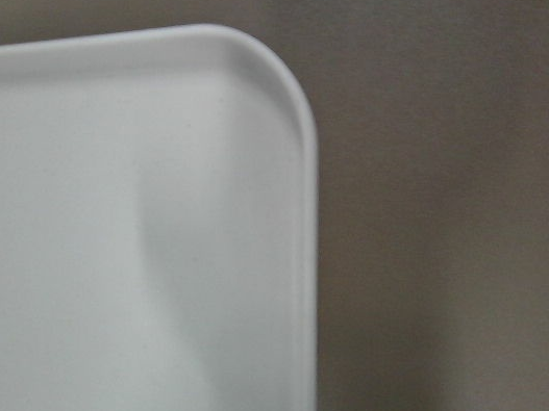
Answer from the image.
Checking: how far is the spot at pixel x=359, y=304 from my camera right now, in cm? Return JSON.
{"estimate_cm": 20.4}
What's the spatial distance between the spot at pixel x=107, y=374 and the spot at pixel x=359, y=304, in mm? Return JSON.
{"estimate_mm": 108}
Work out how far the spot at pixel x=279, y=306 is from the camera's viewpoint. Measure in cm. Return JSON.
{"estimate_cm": 17.9}
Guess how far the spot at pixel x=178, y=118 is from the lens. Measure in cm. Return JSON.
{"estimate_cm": 18.5}
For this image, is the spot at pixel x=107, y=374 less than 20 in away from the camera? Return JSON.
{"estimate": true}
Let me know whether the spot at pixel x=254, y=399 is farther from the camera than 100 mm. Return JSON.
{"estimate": true}
